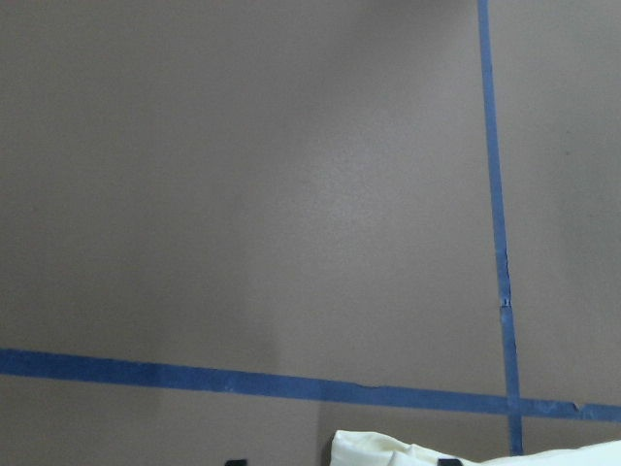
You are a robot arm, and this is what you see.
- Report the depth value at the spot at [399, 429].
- around 23.2 cm
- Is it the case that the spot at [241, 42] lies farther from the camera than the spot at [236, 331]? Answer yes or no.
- yes
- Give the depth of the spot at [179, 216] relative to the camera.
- around 22.4 cm
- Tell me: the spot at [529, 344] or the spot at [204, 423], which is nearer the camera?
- the spot at [204, 423]
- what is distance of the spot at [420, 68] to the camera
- around 31.7 cm
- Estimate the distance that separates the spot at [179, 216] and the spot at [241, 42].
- around 11.7 cm
